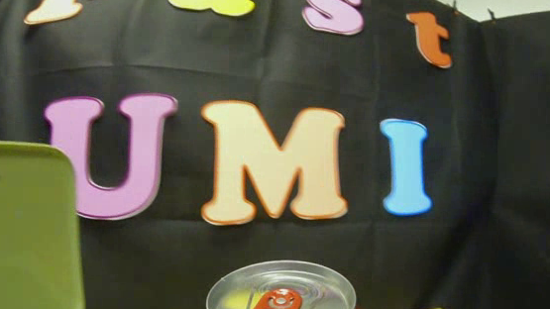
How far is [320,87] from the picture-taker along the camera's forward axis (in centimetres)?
74.9

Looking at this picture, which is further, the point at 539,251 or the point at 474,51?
the point at 474,51

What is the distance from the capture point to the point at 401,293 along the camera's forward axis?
742 mm

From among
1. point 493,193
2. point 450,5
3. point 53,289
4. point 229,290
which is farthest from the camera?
point 450,5

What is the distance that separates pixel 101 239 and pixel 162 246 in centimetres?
13.1

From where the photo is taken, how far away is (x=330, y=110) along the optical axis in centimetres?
74.8

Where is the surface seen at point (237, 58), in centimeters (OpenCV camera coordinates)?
(-8.6, -25.2, 69.6)

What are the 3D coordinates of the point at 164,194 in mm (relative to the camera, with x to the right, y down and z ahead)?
(-223, 84, 603)

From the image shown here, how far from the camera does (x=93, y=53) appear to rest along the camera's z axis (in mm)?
596

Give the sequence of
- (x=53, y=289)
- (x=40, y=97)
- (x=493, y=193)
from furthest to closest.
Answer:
1. (x=493, y=193)
2. (x=40, y=97)
3. (x=53, y=289)

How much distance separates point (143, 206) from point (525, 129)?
106.6 cm

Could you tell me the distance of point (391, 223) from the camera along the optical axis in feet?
2.465

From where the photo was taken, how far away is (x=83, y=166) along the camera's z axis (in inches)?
21.98

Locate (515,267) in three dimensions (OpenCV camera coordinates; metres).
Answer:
(0.715, 0.337, 0.679)

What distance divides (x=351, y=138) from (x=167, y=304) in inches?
23.91

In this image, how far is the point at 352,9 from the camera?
0.826m

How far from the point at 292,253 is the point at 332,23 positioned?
68.4 cm

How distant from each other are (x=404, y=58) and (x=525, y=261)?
76.7cm

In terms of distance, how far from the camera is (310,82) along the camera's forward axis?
74.4cm

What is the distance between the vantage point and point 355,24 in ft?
2.680

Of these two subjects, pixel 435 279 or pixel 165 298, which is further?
pixel 435 279

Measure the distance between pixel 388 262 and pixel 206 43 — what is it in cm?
76.0
